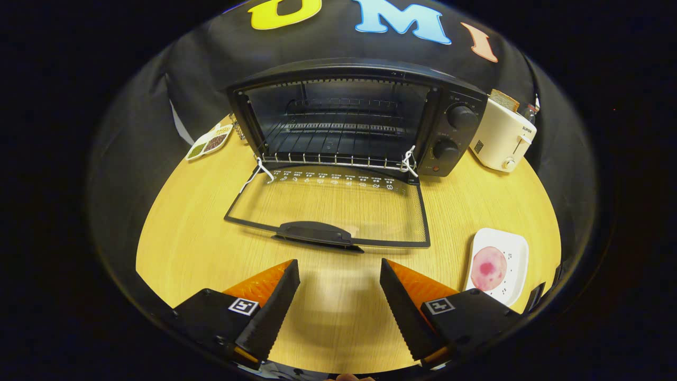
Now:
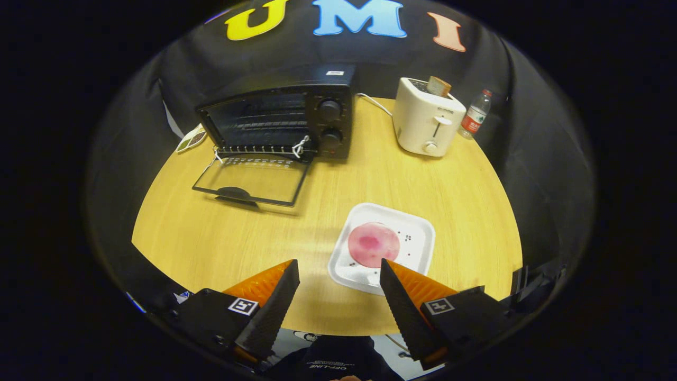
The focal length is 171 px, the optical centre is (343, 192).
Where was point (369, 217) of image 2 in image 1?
[486, 242]
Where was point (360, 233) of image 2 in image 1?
[480, 260]
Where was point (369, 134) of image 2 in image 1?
hidden
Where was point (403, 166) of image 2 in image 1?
[488, 183]
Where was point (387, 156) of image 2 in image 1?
[473, 173]
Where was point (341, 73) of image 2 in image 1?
[444, 73]
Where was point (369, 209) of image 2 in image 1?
[484, 235]
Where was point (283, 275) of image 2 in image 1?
on the gripper
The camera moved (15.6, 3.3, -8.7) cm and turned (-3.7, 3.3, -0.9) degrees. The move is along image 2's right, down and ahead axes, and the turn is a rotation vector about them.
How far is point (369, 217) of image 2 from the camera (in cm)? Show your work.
In image 1: (486, 242)
Lens distortion: too large to triangulate
Estimated depth: about 28.0 cm
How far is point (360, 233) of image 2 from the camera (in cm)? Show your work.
In image 1: (480, 260)
Lens distortion: too large to triangulate
Estimated depth: about 25.6 cm
